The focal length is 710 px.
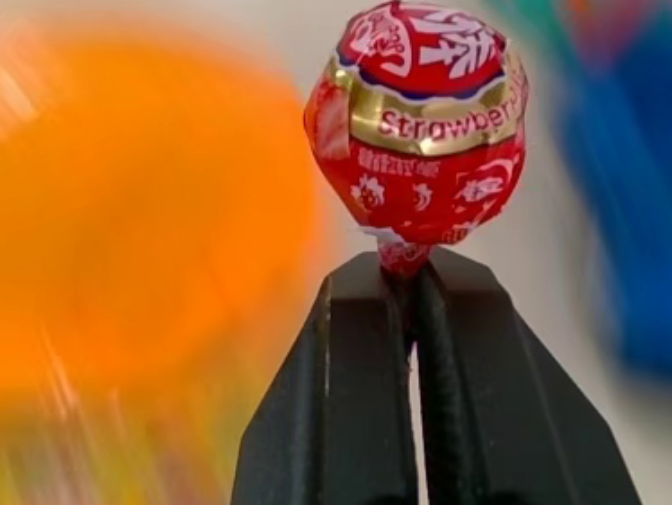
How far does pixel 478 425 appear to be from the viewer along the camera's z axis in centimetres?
6.4

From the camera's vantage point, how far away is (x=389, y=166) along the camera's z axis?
0.077 meters

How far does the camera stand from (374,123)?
77mm

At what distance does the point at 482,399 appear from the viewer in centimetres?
6.6

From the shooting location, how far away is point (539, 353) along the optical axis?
0.237 feet

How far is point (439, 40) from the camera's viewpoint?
0.076m

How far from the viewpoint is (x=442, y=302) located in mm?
79

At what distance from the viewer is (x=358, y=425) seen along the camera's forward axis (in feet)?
0.211

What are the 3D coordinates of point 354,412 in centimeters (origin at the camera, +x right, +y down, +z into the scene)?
(0.2, 1.4, 6.5)

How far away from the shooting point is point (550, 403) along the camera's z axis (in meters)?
0.067

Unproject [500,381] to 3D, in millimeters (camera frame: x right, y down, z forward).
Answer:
(16, 12, 68)

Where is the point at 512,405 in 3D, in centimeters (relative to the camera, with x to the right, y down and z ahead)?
(1.6, 1.4, 6.6)
